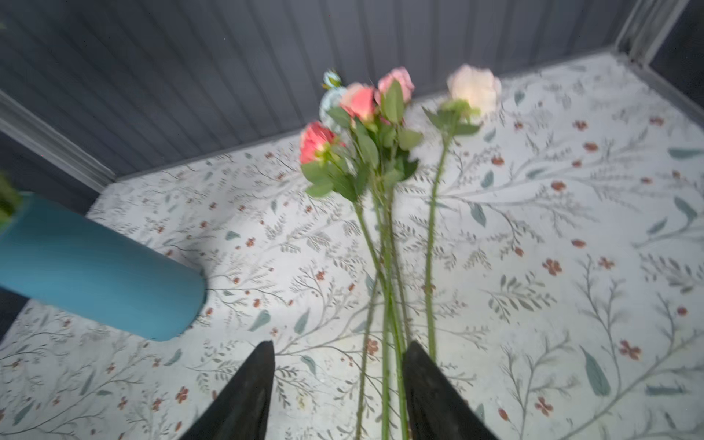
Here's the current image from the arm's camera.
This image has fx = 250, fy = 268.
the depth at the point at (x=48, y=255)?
Close to 0.221 m.
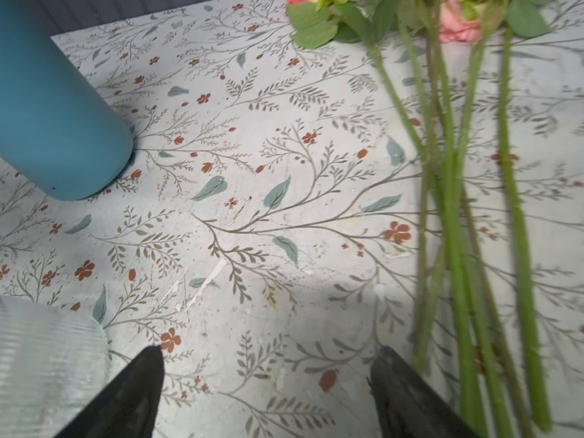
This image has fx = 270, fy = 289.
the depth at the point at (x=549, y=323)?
Close to 0.151 m.
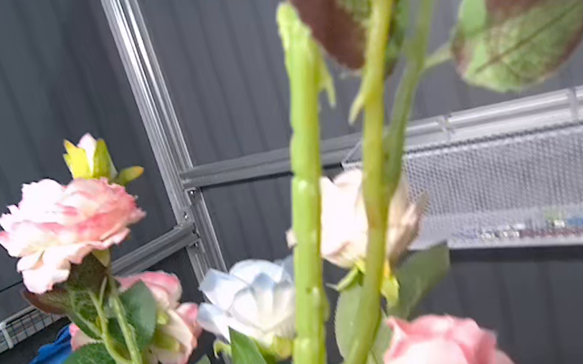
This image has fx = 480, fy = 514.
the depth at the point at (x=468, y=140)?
Close to 0.566 m.
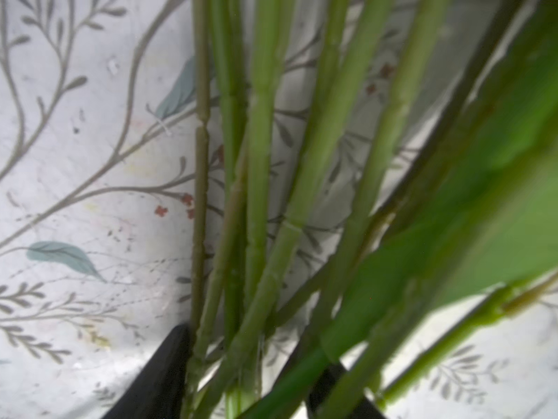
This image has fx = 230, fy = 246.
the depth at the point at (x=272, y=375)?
Close to 0.105 m.
